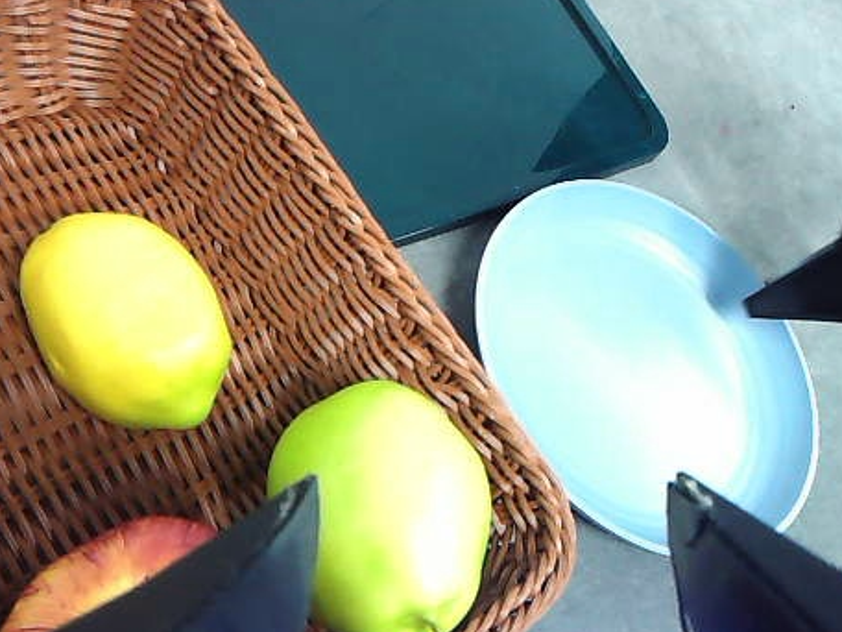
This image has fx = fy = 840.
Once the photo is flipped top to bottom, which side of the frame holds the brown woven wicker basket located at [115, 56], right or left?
left
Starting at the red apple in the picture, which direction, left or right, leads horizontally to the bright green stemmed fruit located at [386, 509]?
right
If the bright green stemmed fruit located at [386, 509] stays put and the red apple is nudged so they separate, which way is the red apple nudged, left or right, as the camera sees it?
left
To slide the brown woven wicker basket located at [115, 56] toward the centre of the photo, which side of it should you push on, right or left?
left
